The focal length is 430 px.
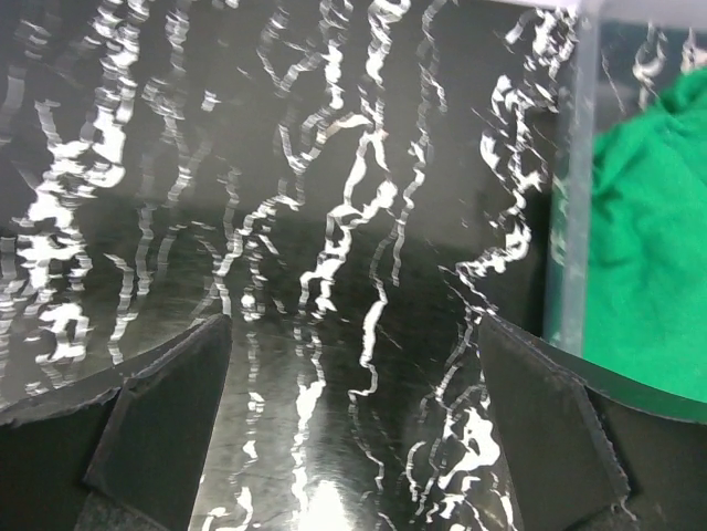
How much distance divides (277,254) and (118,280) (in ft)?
0.40

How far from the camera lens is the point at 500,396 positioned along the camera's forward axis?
0.419 feet

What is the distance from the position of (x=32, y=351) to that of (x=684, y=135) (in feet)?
1.56

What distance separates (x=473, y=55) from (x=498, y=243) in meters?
0.16

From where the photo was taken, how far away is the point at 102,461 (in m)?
0.08

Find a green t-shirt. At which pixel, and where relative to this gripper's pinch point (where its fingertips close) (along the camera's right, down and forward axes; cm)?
(652, 254), offset (19.2, -2.9, 12.7)

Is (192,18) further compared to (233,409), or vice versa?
(192,18)

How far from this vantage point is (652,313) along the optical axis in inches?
10.83

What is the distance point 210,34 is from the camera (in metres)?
0.35

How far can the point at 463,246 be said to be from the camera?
0.33m

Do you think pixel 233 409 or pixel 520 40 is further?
pixel 520 40

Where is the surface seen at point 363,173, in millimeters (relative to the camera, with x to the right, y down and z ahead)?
(5, -75, 336)

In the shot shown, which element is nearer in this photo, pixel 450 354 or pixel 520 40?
pixel 450 354

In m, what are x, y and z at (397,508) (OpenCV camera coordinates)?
(0.027, 0.166, 0.300)

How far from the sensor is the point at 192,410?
0.380 ft

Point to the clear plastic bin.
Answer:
(569, 188)

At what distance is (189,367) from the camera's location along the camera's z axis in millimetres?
114

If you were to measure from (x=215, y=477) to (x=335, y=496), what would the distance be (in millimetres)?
85

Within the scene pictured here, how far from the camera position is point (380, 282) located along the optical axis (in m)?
0.32
